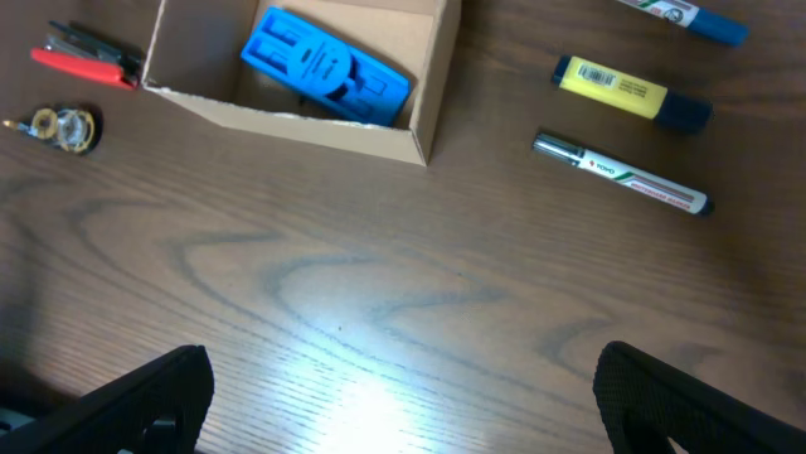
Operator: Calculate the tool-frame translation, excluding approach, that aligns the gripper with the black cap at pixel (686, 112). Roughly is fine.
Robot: Right by 21 cm and up by 2 cm.
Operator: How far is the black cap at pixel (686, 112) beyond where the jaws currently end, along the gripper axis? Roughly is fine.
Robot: About 24 cm.
